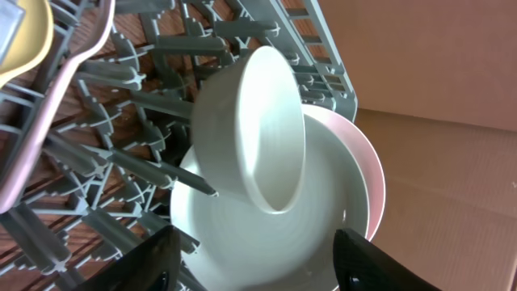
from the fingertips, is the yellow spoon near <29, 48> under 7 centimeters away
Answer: No.
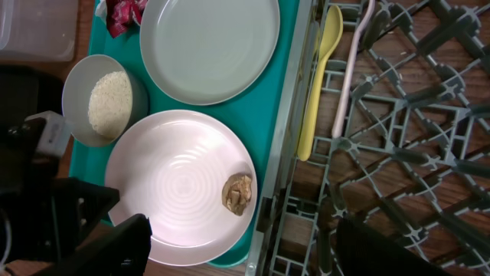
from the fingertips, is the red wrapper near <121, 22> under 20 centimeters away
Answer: No.
